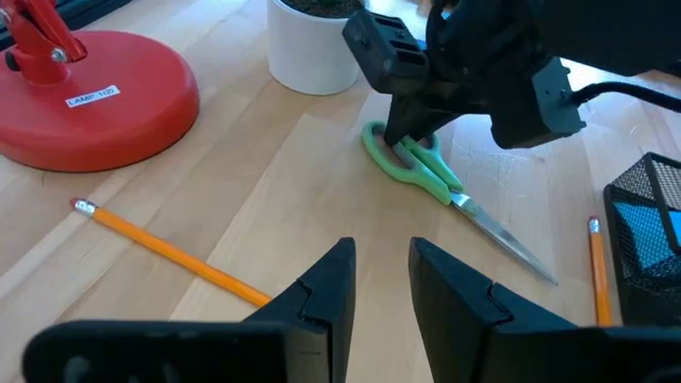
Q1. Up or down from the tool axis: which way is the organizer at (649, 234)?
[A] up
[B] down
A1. B

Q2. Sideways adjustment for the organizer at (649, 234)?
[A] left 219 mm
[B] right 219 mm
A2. B

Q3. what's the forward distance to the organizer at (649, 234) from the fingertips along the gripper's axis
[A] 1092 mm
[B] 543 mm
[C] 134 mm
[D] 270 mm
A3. C

